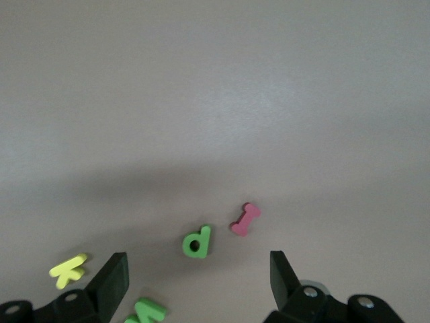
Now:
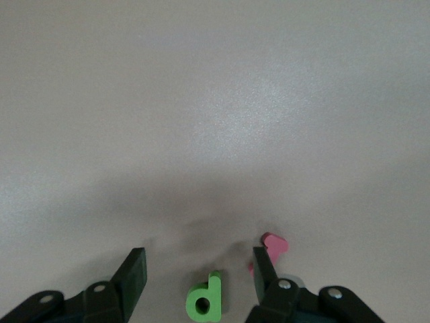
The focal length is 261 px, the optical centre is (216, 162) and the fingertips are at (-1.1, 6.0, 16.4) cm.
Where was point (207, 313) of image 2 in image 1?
[198, 251]
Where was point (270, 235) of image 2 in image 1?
[249, 204]
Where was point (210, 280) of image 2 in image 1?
[202, 229]
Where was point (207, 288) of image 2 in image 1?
[200, 234]
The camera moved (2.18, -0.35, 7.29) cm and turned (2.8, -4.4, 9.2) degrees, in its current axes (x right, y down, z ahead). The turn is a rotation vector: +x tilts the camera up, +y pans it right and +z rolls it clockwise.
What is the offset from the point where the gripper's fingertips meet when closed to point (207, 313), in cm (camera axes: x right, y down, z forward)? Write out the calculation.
Same point in image 1: (198, 251)
Lens distortion: small
Without the rotation = (198, 251) rotated by (-2.8, 4.4, -9.2) degrees = (234, 266)
Parallax in y = 266 - 313 = -47 px
Pixels from centre = 266 - 162 = 104 px
Depth = (focal length * move down - pixels from centre * move ahead) / parallax = (261 * (-0.35) - 104 * 7.29) / (-47) = (-91.35 - 758.16) / (-47) = -849.51 / (-47) = 18.1 cm
Right of the camera = (x - centre x) * depth / focal length = (207 - 216) * 18.1 / 261 = -0.6 cm
Down from the camera = (y - centre y) * depth / focal length = (313 - 162) * 18.1 / 261 = 10.5 cm
Offset = (right, down, depth) - fingertips = (-0.6, 10.5, 18.1) - (-1.1, 6.0, 16.4) = (0.5, 4.5, 1.7) cm
Would closing now pinch that exact spot? no
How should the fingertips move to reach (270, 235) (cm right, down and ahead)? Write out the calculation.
Same point in image 1: (249, 204)
Lens distortion: small
Without the rotation = (249, 204) rotated by (-2.8, 4.4, -9.2) degrees = (277, 210)
Parallax in y = 210 - 235 = -25 px
Pixels from centre = 210 - 162 = 48 px
Depth = (focal length * move down - pixels from centre * move ahead) / parallax = (261 * (-0.35) - 48 * 7.29) / (-25) = (-91.35 - 349.92) / (-25) = -441.27 / (-25) = 17.7 cm
Right of the camera = (x - centre x) * depth / focal length = (270 - 216) * 17.7 / 261 = 3.7 cm
Down from the camera = (y - centre y) * depth / focal length = (235 - 162) * 17.7 / 261 = 5.0 cm
Offset = (right, down, depth) - fingertips = (3.7, 5.0, 17.7) - (-1.1, 6.0, 16.4) = (4.8, -1.0, 1.3) cm
Would closing now pinch that exact spot? maybe
